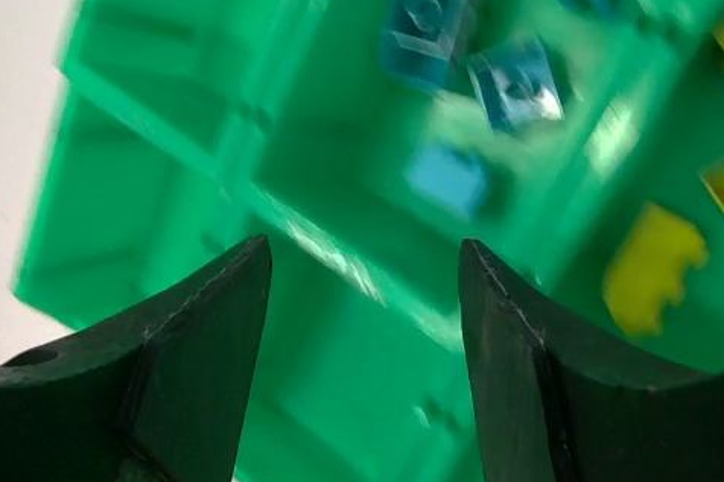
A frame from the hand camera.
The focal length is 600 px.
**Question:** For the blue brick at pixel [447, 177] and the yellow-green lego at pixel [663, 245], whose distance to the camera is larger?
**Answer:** the blue brick

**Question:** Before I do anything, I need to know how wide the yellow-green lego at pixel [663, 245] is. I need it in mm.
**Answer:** roughly 27 millimeters

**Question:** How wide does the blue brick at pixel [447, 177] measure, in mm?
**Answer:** roughly 24 millimeters

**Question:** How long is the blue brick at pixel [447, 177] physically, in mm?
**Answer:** roughly 35 millimeters

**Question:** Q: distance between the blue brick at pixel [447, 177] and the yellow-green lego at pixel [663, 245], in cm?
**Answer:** roughly 8.9 centimeters

